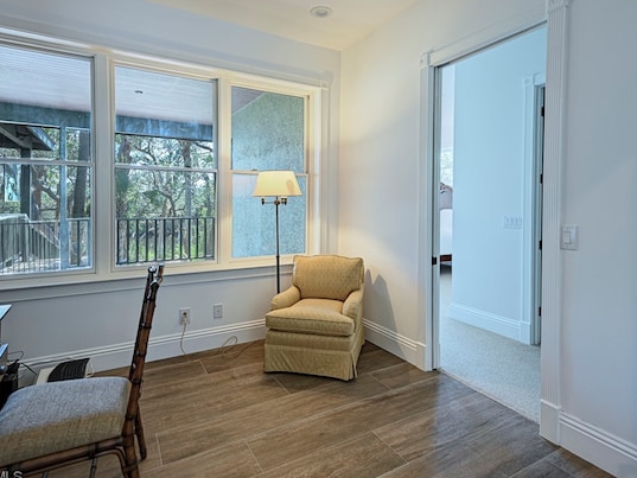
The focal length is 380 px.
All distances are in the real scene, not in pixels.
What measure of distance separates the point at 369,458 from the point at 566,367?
1159 mm

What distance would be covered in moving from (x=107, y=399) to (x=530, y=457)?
2.05m

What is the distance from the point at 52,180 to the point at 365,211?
254 centimetres

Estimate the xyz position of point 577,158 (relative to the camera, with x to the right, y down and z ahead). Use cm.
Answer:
(134, -42, 193)

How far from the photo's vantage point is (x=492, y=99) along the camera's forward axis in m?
3.83

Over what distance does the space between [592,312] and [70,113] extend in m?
3.64

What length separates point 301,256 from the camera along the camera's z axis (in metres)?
3.51

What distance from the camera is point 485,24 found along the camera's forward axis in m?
2.41

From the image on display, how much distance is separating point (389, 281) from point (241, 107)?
212 cm

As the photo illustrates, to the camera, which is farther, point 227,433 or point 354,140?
point 354,140

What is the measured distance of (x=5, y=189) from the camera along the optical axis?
2.69m

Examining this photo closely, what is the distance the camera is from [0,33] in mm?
2587

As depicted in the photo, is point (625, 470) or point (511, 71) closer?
point (625, 470)

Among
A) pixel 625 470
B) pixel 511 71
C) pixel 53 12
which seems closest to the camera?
pixel 625 470

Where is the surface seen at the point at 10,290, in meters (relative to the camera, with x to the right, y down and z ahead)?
(-2.12, 0.35, 2.64)

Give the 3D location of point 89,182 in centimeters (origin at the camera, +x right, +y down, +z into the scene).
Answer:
(-177, -44, 294)

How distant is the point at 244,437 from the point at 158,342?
1422 mm

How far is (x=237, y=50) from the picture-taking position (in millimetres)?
3333

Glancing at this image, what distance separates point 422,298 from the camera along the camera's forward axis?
9.71 ft

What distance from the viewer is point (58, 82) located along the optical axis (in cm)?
282

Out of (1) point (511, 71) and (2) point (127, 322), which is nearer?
(2) point (127, 322)

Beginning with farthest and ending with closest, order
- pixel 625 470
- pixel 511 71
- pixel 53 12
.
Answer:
1. pixel 511 71
2. pixel 53 12
3. pixel 625 470

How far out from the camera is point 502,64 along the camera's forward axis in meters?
3.73
